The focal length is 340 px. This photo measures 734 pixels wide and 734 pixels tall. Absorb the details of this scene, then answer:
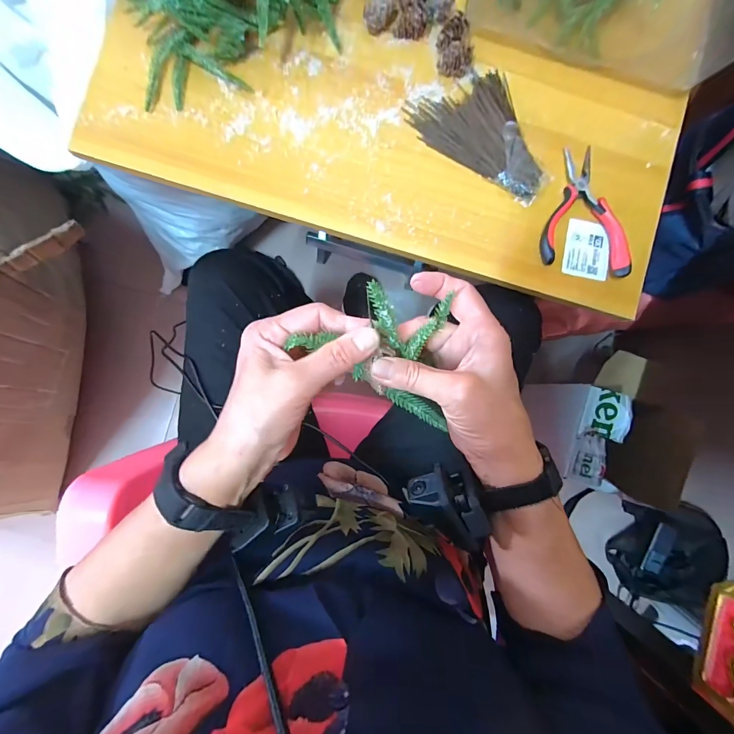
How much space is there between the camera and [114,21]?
0.33m

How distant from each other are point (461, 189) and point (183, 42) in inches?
11.89

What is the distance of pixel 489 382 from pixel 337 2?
1.381 feet

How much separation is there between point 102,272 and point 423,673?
0.90 m

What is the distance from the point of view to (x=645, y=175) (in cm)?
36.8

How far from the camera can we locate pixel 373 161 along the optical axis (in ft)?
1.15

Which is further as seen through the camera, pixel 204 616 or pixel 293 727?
pixel 204 616

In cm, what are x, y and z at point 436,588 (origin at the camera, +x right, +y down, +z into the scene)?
(5.7, 18.0, 27.8)

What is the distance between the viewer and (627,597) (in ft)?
2.80

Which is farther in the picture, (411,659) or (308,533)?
(308,533)

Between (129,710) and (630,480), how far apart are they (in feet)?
2.61

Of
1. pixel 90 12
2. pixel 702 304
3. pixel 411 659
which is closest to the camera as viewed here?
pixel 411 659

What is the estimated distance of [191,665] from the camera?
188 millimetres

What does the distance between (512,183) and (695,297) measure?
499mm

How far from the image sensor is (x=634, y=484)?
25.65 inches

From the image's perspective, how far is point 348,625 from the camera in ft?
0.71

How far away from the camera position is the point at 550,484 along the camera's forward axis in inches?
8.65

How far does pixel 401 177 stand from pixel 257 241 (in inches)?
21.84

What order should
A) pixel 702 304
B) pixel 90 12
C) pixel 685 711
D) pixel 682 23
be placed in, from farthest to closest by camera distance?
pixel 702 304 > pixel 682 23 > pixel 90 12 > pixel 685 711

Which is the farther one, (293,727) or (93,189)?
(93,189)

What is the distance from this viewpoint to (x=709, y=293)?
573mm

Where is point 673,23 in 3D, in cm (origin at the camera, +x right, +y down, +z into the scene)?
(32.7, -36.8, 36.6)

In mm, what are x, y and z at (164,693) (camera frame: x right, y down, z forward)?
(-104, 167, 175)
